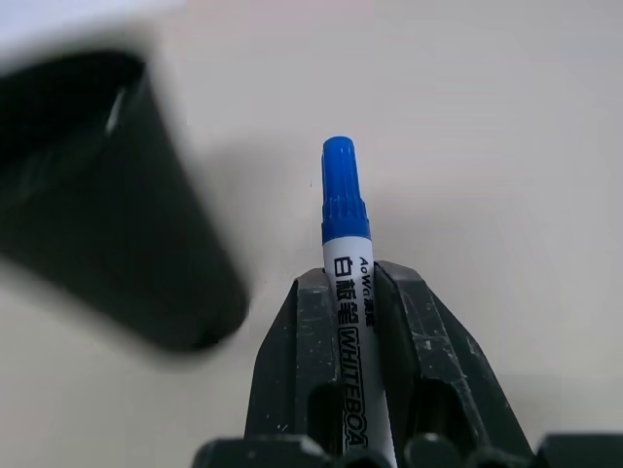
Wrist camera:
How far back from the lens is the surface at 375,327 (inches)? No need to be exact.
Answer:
4 inches or so.
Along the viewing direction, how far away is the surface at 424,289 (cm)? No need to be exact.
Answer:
Looks like 8 centimetres.
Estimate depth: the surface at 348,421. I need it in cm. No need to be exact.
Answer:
About 9 centimetres from the camera.
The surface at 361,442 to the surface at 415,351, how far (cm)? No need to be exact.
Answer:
~3 centimetres
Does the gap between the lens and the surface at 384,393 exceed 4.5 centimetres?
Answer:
Yes
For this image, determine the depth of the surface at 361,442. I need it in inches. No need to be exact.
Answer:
Depth: 3 inches.
